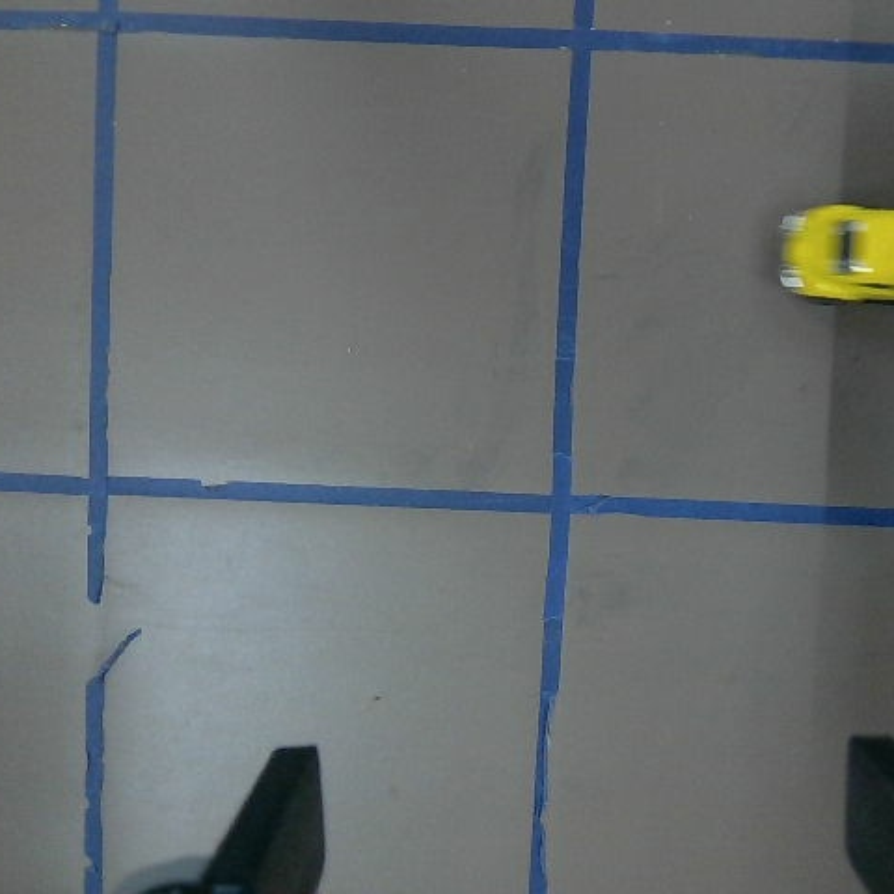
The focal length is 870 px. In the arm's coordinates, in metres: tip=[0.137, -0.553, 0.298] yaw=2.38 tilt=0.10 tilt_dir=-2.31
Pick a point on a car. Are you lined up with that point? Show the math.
Car: at (848, 252)
Where the gripper would land: (540, 551)
Gap right in the picture ≈ 0.153 m
Gap up in the picture ≈ 0.147 m
Picture right, in the arm's axes = (cos(yaw), sin(yaw)) = (cos(2.38), sin(2.38)) = (-0.724, 0.690)
Picture up, in the arm's axes = (-sin(yaw), cos(yaw)) = (-0.690, -0.724)
Move = gap right × picture right + gap up × picture up = 0.153 × (-0.724, 0.690) + 0.147 × (-0.690, -0.724) = (-0.212, -0.001) m
Target = tip + move = (0.137, -0.553) + (-0.212, -0.001) = (-0.075, -0.554) m
Distance to move = √((-0.212)² + (-0.001)²) = 0.212 m
Lined up (within 0.02 m)? 0.212 ≥ 0.02, so no
